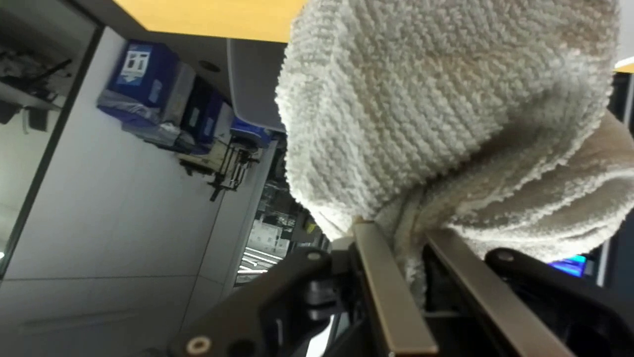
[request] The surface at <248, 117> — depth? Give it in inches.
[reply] around 35.9 inches
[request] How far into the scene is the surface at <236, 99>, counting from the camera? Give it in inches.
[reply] around 35.6 inches
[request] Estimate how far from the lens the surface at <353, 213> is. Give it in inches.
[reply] around 5.4 inches
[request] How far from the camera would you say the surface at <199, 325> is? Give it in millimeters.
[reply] around 82 millimeters
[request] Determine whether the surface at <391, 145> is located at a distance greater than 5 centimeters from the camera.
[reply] yes
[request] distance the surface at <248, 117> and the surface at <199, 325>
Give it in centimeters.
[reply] around 86.5 centimeters
